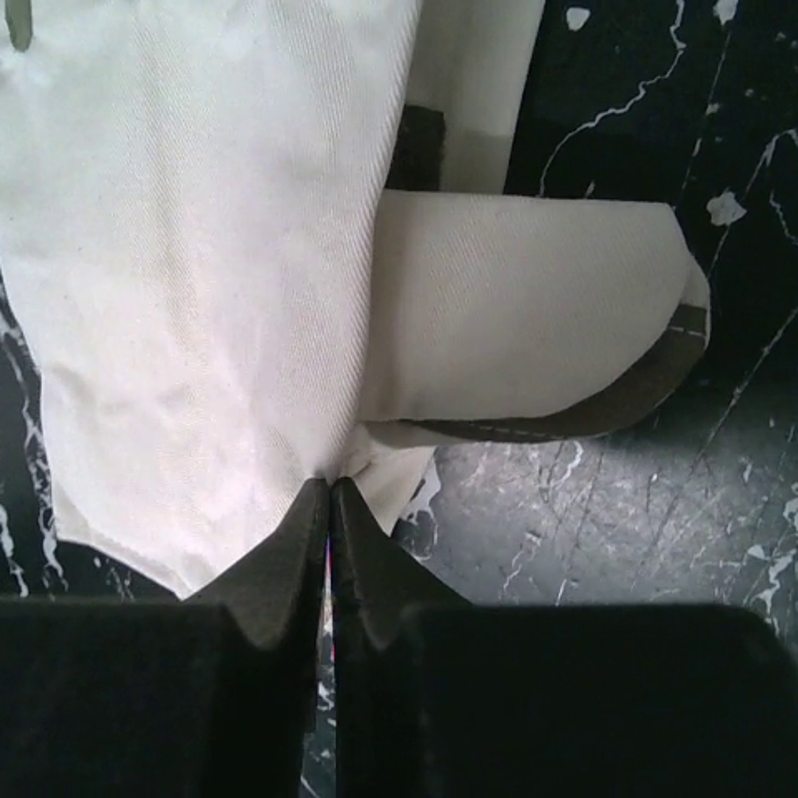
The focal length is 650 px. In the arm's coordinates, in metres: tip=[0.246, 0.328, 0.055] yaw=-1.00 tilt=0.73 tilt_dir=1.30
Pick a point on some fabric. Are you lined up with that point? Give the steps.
Fabric: pixel (230, 303)
Going straight down, the gripper lands at: (375, 459)
Error right in the image ≈ -0.030 m
Error up in the image ≈ 0.040 m
Image right, in the arm's axes = (cos(yaw), sin(yaw)) = (cos(-1.00), sin(-1.00)) = (0.540, -0.841)
Image up, in the arm's axes = (-sin(yaw), cos(yaw)) = (0.841, 0.540)
Move = error right × image right + error up × image up = -0.030 × (0.540, -0.841) + 0.040 × (0.841, 0.540) = (0.017, 0.047) m
New position = tip + move = (0.246, 0.328) + (0.017, 0.047) = (0.263, 0.375) m
Length of the move = √(0.017² + 0.047²) = 0.050 m
Lined up (within 0.02 m)? 0.050 ≥ 0.02, so no
